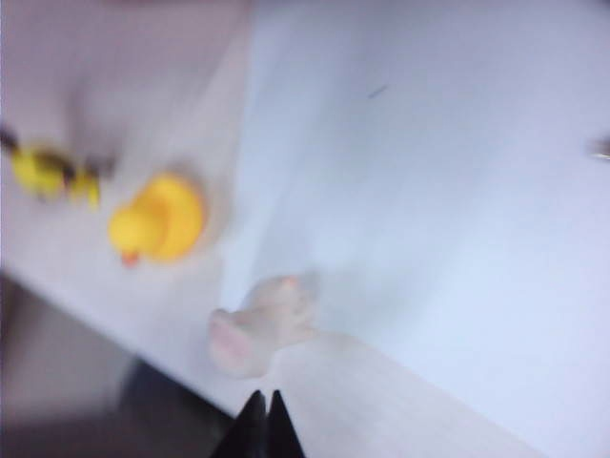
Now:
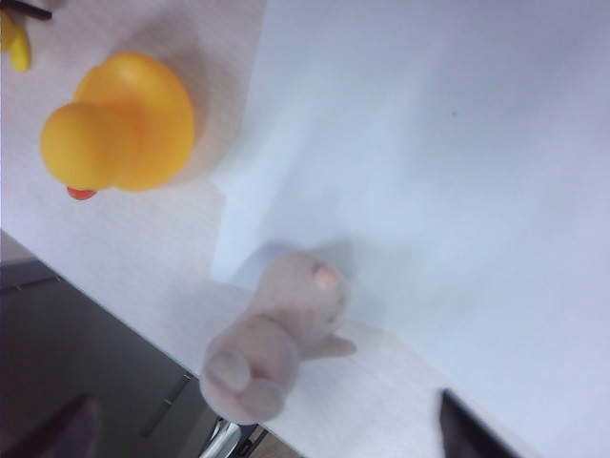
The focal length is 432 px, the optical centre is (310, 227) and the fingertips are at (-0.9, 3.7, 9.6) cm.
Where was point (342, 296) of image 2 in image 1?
[304, 297]
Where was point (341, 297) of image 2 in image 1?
[302, 296]
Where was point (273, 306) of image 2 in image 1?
[254, 303]
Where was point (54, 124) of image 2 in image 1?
[116, 218]
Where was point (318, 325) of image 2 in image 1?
[288, 315]
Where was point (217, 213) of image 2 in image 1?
[220, 271]
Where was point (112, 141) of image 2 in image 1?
[150, 226]
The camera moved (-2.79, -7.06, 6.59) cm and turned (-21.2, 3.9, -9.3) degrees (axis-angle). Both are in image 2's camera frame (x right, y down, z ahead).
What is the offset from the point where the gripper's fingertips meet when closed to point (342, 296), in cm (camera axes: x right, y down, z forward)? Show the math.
Match in image 1: (304, 297)
Lens distortion: small
With the camera's turn undone = (304, 297) rotated by (21.2, -3.9, 9.3) degrees = (276, 131)
Parallax in y = 131 - 296 = -165 px
Pixels from centre = 131 - 227 = -96 px
Depth = (focal length · move down - pixels from centre · move ahead) / parallax = (432 · (-7.06) - (-96) · 6.59) / (-165) = (-3049.92 - (-632.64)) / (-165) = -2417.28 / (-165) = 14.7 cm
Right of the camera = (x - centre x) · depth / focal length = (342 - 310) · 14.7 / 432 = 1.1 cm
Down from the camera = (y - centre y) · depth / focal length = (296 - 227) · 14.7 / 432 = 2.3 cm
From the fingertips = (right, down, depth) - fingertips = (1.1, 2.3, 14.7) - (-0.9, 3.7, 9.6) = (2.0, -1.4, 5.1) cm
Would the fingertips close on that exact spot? no
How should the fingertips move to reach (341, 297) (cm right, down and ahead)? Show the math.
Match in image 1: (302, 296)
Lens distortion: small
With the camera's turn undone = (302, 296) rotated by (21.2, -3.9, 9.3) degrees = (274, 130)
Parallax in y = 130 - 297 = -167 px
Pixels from centre = 130 - 227 = -97 px
Depth = (focal length · move down - pixels from centre · move ahead) / parallax = (432 · (-7.06) - (-97) · 6.59) / (-167) = (-3049.92 - (-639.23)) / (-167) = -2410.69 / (-167) = 14.4 cm
Right of the camera = (x - centre x) · depth / focal length = (341 - 310) · 14.4 / 432 = 1.0 cm
Down from the camera = (y - centre y) · depth / focal length = (297 - 227) · 14.4 / 432 = 2.3 cm
From the fingertips = (right, down, depth) - fingertips = (1.0, 2.3, 14.4) - (-0.9, 3.7, 9.6) = (1.9, -1.4, 4.8) cm
Would the fingertips close on that exact spot? no
